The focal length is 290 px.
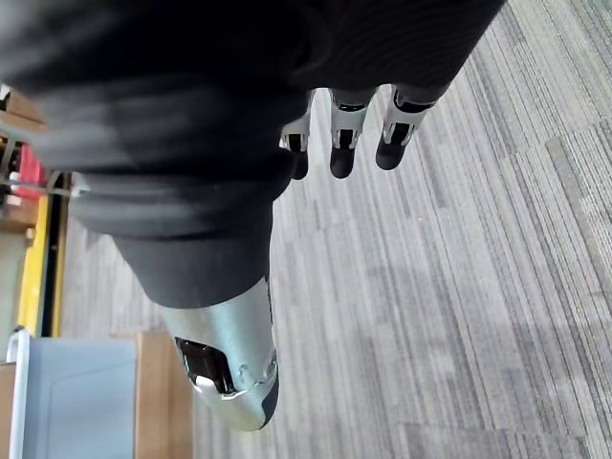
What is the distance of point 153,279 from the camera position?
6.4 centimetres

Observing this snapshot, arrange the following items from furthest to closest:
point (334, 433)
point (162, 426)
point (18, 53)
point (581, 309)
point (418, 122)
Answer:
1. point (162, 426)
2. point (334, 433)
3. point (581, 309)
4. point (418, 122)
5. point (18, 53)

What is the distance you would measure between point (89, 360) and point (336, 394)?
0.776 meters

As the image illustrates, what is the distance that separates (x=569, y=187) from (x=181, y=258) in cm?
64.6

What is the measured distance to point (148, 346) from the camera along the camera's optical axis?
1.028 m

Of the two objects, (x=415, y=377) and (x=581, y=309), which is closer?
(x=581, y=309)

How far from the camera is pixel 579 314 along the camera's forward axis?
1.488 ft

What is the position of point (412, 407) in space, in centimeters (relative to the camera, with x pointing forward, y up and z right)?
(59.0, -34.3, 23.1)

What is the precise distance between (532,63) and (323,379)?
0.800 m

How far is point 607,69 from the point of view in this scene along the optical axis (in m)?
0.471

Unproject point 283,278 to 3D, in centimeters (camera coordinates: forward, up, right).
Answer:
(86.7, -11.9, -4.5)

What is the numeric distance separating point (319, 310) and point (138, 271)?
0.730 meters

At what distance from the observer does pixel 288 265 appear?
33.96 inches

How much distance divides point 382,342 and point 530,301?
0.284 metres

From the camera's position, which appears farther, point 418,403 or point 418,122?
point 418,403

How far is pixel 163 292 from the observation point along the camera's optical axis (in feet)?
0.216

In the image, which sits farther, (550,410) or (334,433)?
(334,433)

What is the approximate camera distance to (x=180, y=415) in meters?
1.056

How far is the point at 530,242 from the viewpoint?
0.507 metres

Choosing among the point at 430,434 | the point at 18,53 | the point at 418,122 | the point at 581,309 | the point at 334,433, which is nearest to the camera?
the point at 18,53

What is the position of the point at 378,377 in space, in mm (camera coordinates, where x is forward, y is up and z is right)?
(645, -307, 176)

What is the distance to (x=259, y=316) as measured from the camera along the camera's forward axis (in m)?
0.077

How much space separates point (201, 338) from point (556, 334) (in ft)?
1.985
